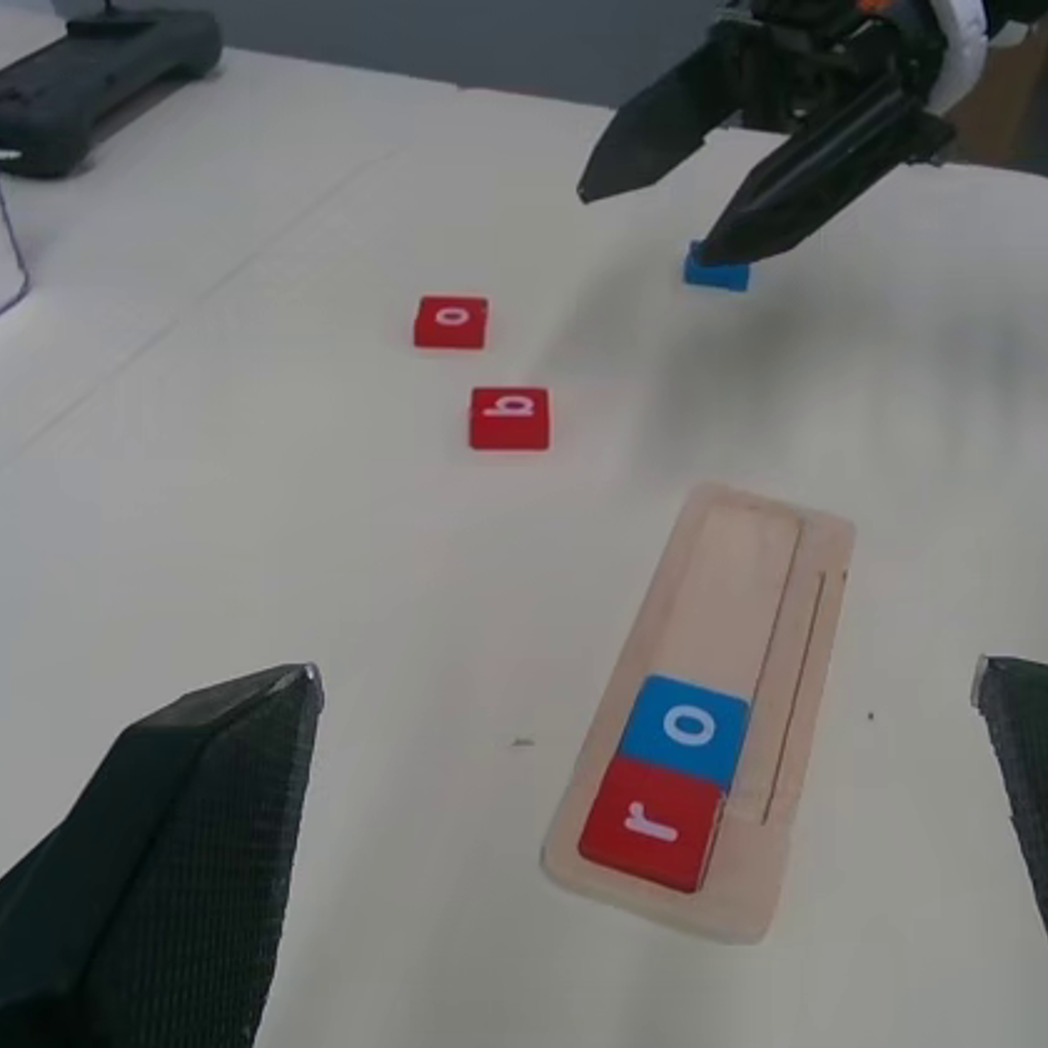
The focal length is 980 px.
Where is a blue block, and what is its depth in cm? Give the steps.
Position in the image: (687, 729)
Endpoints: (632, 711), (743, 748)
Span in pixels = √((743 − 632)² + (748 − 711)²) = 117 px
True span ≈ 3.5 cm
Depth = focal length × true span ÷ span in pixels = 980 × 3.5 ÷ 117 = 29.3 cm
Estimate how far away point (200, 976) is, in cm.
7.1
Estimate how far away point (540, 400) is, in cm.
40.5
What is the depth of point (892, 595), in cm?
34.3
